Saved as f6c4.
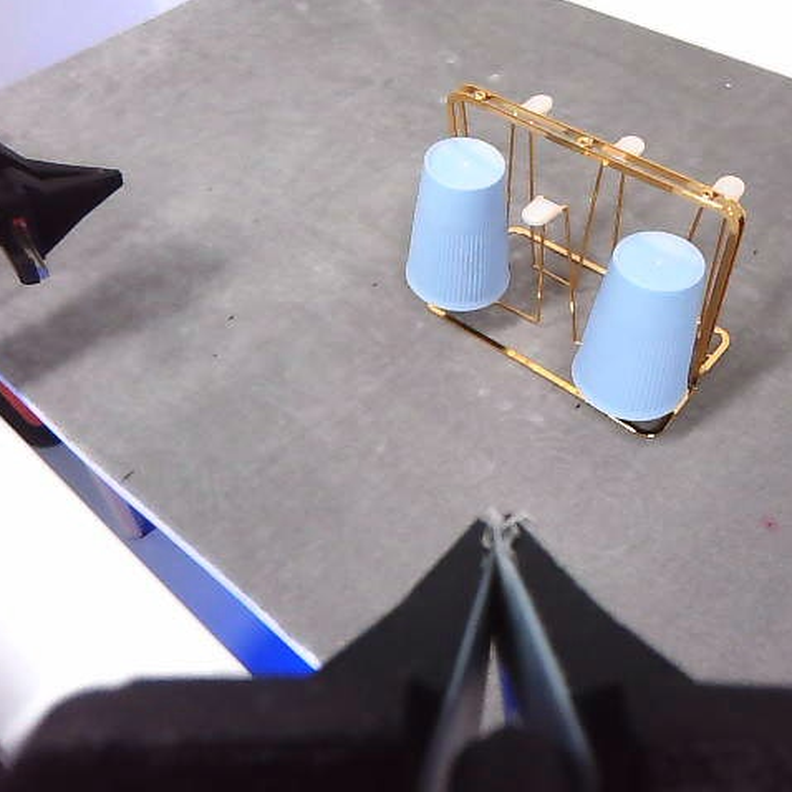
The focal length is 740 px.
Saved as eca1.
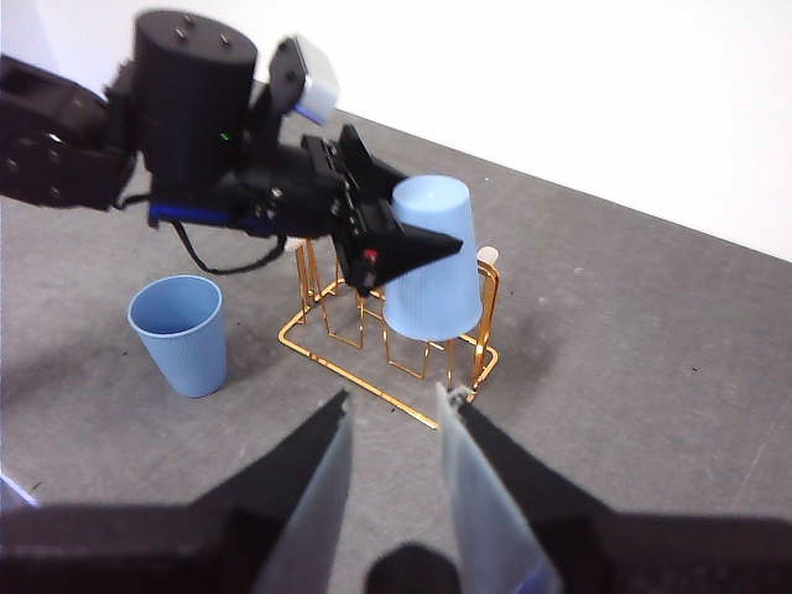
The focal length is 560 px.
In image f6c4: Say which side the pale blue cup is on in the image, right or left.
right
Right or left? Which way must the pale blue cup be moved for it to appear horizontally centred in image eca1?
right
